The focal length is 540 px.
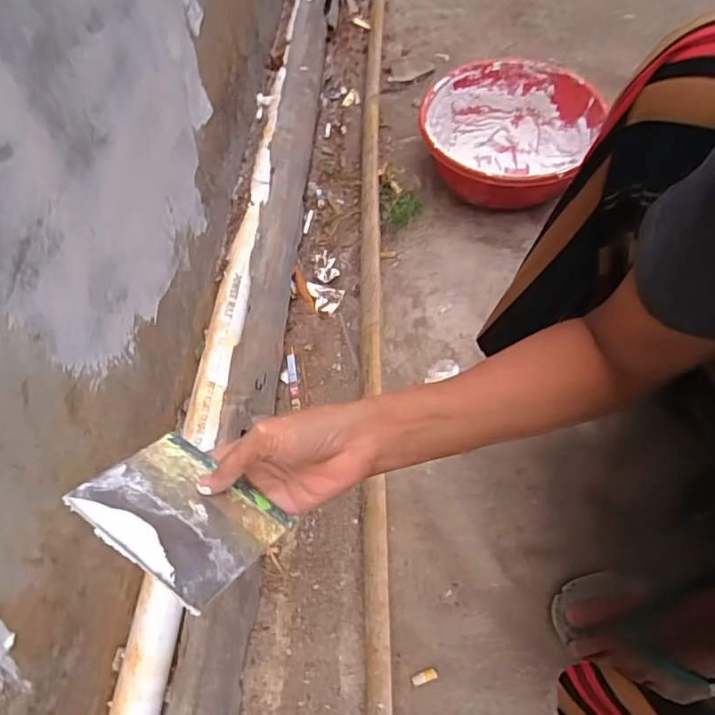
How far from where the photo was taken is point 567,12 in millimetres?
1127

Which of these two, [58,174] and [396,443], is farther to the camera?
[58,174]

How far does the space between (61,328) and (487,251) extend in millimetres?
580

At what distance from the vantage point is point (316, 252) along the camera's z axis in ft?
2.695

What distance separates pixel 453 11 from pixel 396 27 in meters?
0.120

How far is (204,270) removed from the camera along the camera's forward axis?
2.409 feet

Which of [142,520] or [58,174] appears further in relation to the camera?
[58,174]

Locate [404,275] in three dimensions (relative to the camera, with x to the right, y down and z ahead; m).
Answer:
(0.068, -0.116, 0.797)

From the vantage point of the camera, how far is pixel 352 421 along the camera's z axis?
347mm

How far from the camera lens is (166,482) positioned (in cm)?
35.4

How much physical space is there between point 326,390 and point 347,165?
16.23 inches

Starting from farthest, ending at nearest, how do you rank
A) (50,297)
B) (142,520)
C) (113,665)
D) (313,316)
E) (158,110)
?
1. (313,316)
2. (158,110)
3. (113,665)
4. (50,297)
5. (142,520)

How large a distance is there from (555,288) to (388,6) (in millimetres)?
936

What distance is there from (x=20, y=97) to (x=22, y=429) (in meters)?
0.242

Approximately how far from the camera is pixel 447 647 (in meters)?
0.534

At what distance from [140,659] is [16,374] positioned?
302mm

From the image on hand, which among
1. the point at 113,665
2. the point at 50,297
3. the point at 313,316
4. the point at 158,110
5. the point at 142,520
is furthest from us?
the point at 313,316

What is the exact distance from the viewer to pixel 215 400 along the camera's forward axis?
0.647 metres

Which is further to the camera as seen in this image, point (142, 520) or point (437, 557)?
point (437, 557)

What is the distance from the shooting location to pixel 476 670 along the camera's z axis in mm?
521

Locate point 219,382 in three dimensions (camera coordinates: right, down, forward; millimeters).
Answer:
(-171, 33, 659)

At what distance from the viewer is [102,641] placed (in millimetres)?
483

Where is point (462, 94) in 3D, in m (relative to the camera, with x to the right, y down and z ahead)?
(0.165, -0.408, 0.896)
